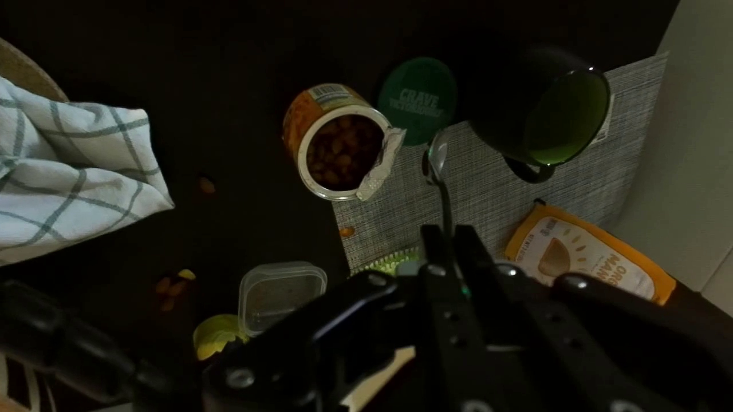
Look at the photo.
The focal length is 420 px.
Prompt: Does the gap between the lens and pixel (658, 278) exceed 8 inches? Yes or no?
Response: Yes

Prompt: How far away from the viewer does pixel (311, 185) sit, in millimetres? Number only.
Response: 346

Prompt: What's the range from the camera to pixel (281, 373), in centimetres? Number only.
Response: 8.5

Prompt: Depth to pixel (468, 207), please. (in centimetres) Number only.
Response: 51.4

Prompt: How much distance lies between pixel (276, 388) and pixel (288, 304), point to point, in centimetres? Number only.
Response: 39.7

